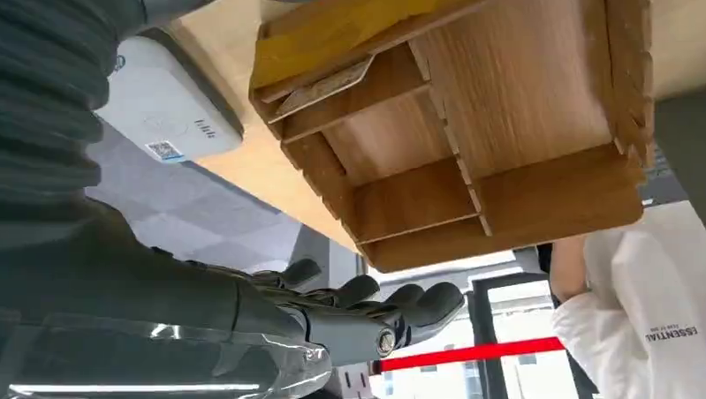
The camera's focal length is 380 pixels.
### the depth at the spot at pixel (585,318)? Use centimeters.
83.5

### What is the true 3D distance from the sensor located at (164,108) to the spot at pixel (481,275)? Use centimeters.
332.8

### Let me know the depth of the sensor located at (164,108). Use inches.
11.4

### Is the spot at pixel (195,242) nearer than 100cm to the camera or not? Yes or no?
no

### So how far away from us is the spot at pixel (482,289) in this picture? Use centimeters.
345.1

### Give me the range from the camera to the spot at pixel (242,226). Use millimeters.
2378

